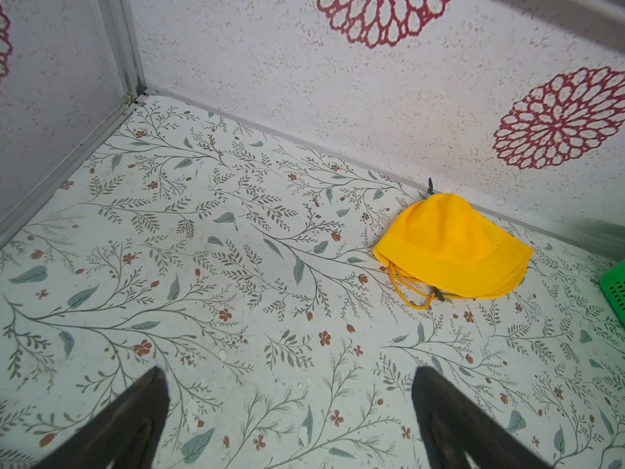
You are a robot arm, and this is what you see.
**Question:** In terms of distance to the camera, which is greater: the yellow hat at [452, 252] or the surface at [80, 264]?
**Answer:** The yellow hat at [452, 252].

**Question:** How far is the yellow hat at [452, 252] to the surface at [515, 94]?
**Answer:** 24.8 cm.

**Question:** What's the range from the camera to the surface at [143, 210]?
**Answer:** 35.2 cm.

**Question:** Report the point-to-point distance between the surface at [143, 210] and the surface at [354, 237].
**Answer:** 31.1 cm.

